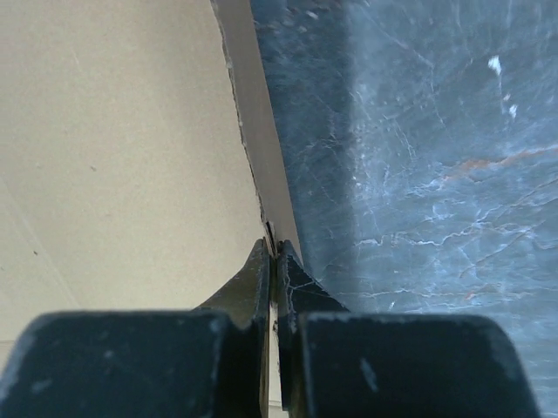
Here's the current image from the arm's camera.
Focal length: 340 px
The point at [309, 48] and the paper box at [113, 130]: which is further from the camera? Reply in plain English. Looking at the point at [309, 48] and the paper box at [113, 130], the one further back is the paper box at [113, 130].
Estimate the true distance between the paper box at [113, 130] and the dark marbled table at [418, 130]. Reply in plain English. The distance of the paper box at [113, 130] from the dark marbled table at [418, 130] is about 16.1 cm.
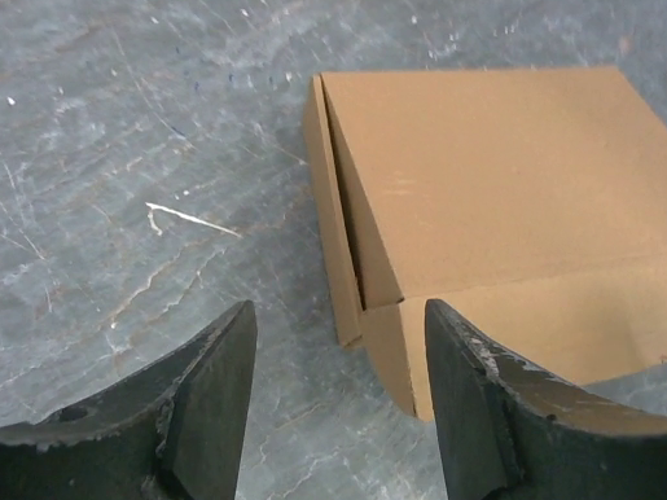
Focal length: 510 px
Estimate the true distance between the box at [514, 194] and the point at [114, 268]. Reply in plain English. The distance of the box at [514, 194] from the point at [114, 268] is about 26.1 cm.
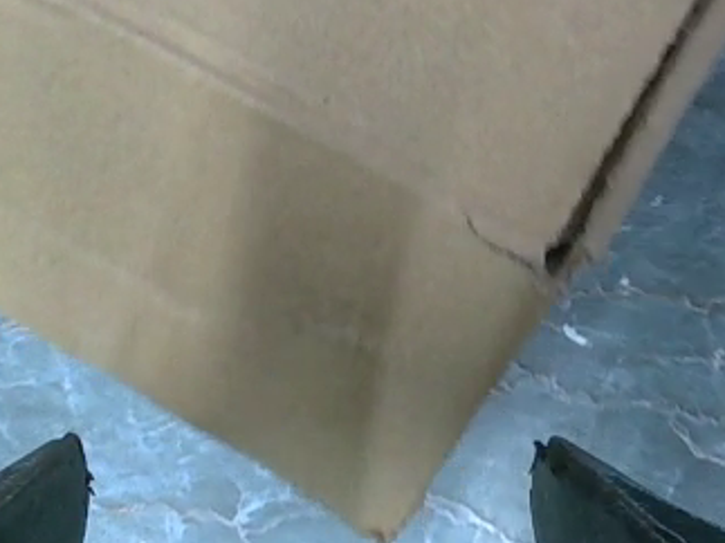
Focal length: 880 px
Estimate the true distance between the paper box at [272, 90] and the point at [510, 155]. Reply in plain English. The distance of the paper box at [272, 90] from the point at [510, 155] is about 3.1 cm.
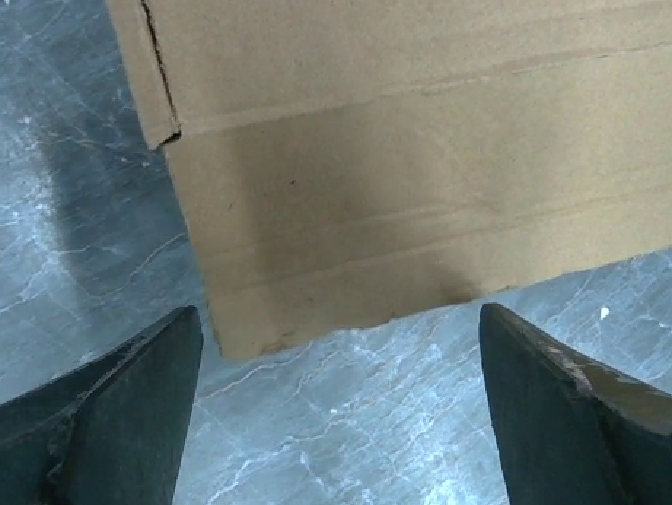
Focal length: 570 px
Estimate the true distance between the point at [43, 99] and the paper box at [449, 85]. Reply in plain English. The distance of the point at [43, 99] from the paper box at [449, 85] is about 10.5 cm.
